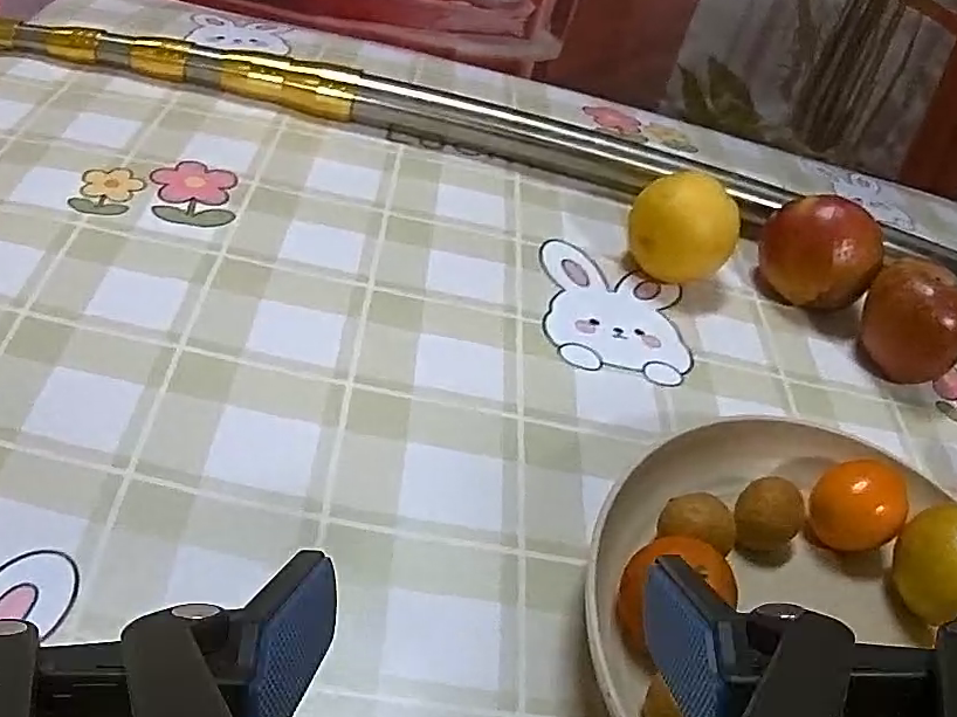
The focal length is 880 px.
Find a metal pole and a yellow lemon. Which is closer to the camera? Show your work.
Metal pole: pixel (502, 122), depth ~ 47.5 cm
Yellow lemon: pixel (683, 227), depth ~ 40.5 cm
Depths: 40.5 < 47.5
Closer to the camera: yellow lemon
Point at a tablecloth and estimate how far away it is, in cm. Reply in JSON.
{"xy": [151, 367], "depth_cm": 30.4}
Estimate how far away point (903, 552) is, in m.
0.29
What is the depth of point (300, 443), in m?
0.30
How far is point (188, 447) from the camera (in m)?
0.28
